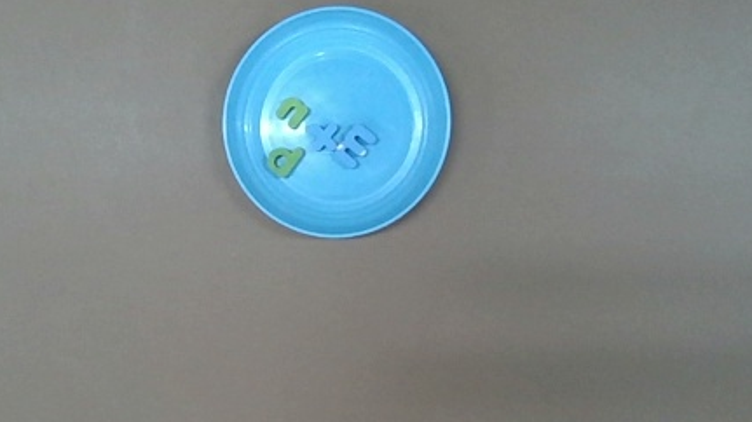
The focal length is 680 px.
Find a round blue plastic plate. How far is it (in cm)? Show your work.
Position in the image: (337, 112)
Edge pixels: (336, 7), (336, 236)
Size in pixels = 236 − 7 = 229 px
Physical size ≈ 19.7 cm
Distance = focal length × physical size / size in pixels = 680 × 19.7 / 229 = 58.5 cm
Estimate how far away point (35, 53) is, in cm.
62.2
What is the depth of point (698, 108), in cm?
59.4
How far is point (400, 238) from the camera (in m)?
0.625
